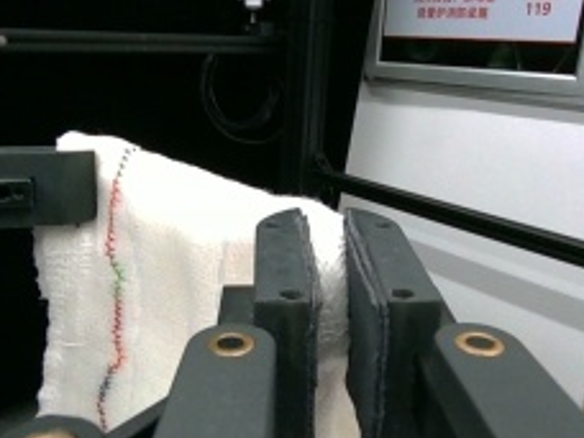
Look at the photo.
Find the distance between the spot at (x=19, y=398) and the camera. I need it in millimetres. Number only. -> 1427
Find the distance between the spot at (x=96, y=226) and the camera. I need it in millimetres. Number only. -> 182
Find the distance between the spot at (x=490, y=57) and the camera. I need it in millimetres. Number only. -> 1329
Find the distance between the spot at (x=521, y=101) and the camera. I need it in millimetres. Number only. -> 1303
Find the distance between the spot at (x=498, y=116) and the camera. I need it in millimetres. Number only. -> 1349
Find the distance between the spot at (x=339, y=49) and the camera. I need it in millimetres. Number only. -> 1425
